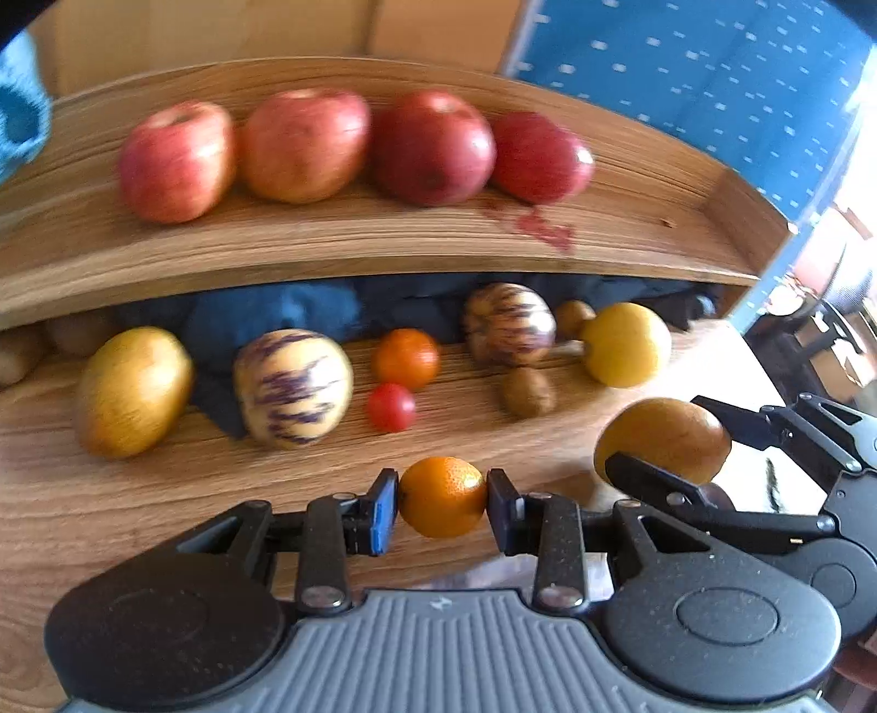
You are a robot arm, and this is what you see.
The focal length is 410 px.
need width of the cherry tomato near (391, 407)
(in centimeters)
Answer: 2.3 cm
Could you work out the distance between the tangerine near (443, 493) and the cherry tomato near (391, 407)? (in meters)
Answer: 0.072 m
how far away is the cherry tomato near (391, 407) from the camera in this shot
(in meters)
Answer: 0.192 m
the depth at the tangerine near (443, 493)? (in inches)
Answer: 5.0 in
